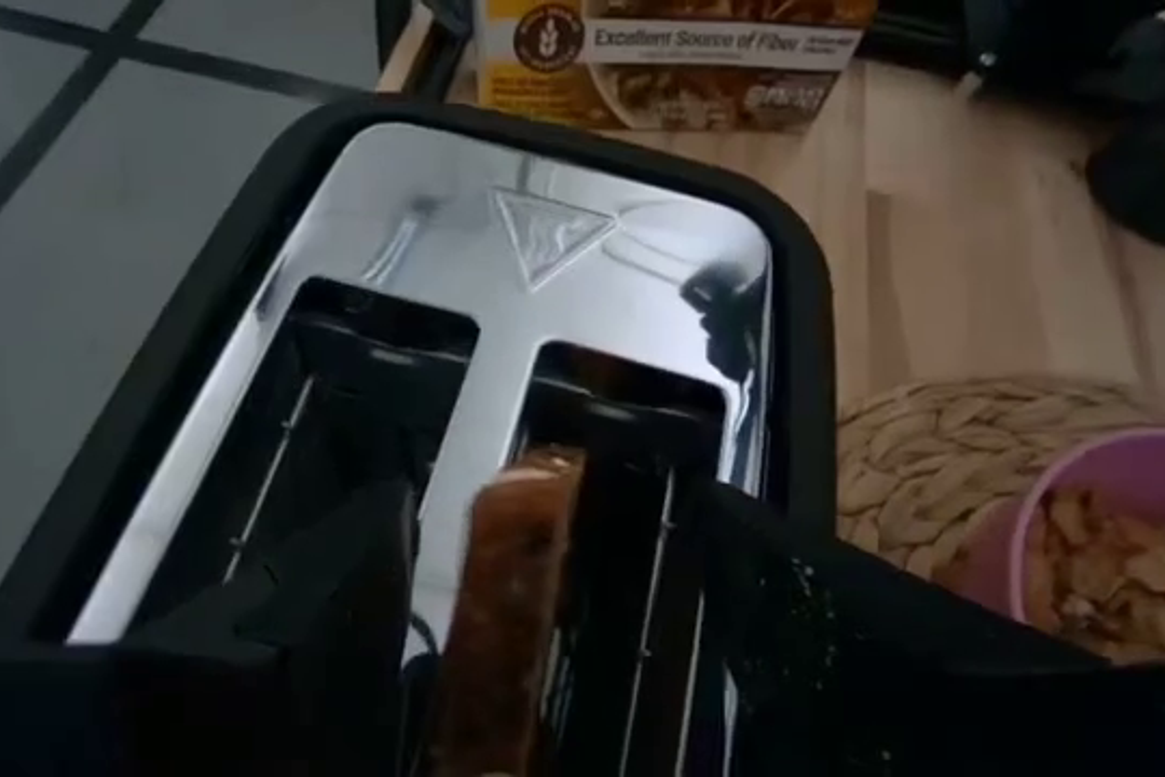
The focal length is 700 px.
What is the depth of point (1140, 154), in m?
0.39
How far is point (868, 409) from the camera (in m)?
0.33
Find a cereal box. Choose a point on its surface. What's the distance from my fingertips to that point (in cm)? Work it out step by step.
Where the fingertips would meet: at (568, 516), depth ≈ 11.0 cm
Cereal box: at (592, 63), depth ≈ 36.4 cm
Forward = object depth − fingertip depth = 36.4 − 11.0 = 25.4 cm
Right of the fingertips ≈ 3.6 cm
Down from the fingertips ≈ -19.2 cm
Straight-line distance = √(forward² + right² + down²) = √(25.4² + 3.6² + (-19.2)²) = 32.0 cm
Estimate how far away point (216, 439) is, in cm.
10.8
